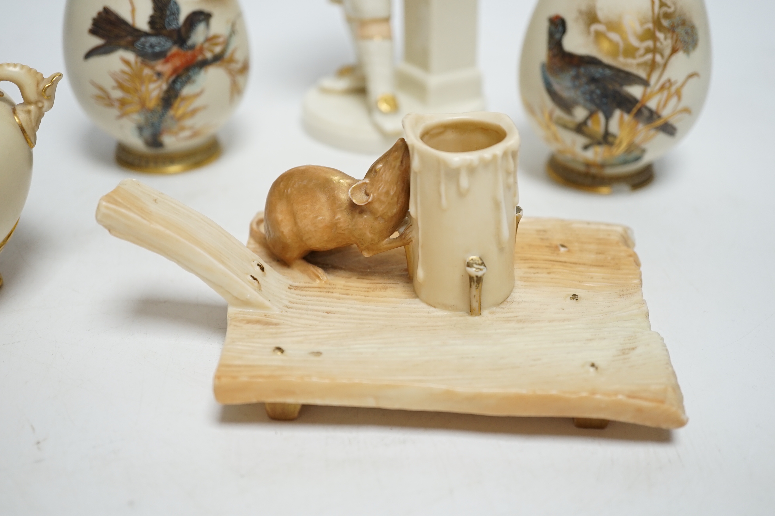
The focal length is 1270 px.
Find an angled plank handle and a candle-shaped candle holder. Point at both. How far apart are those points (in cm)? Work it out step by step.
Angled plank handle: pixel (186, 241), depth: about 41.2 cm
Candle-shaped candle holder: pixel (463, 206), depth: about 40.6 cm
Difference in the image plane: about 9.0 cm
Depth difference = 41.2 - 40.6 = 0.6 cm
Distance = sqrt(difference in the image plane^2 + depth difference^2) = sqrt(9.0^2 + 0.6^2) = 9.0 cm
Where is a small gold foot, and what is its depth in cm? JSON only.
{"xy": [597, 178], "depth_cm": 54.4}
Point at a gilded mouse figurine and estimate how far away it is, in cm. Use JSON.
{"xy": [338, 210], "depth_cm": 42.8}
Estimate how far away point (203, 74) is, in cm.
52.8
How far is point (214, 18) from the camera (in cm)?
52.3
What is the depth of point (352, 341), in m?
0.41
